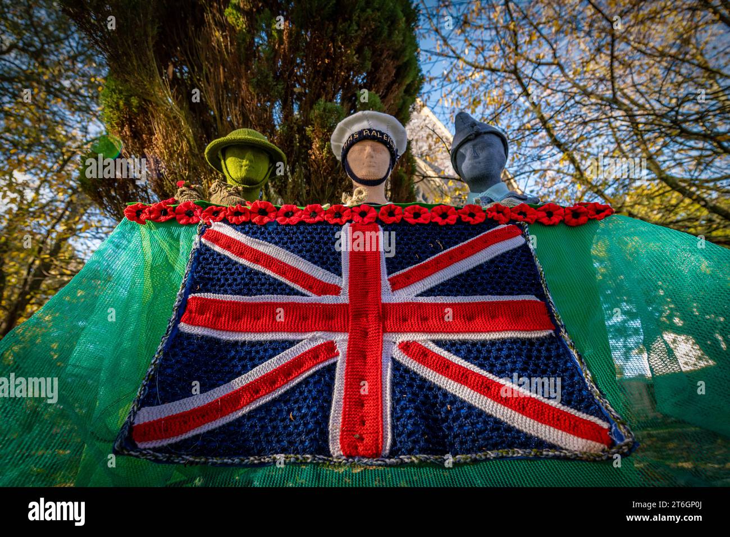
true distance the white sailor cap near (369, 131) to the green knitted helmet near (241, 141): 43 centimetres
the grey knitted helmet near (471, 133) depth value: 153 centimetres
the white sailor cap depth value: 134 centimetres
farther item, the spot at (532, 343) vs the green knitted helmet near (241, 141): the green knitted helmet near (241, 141)
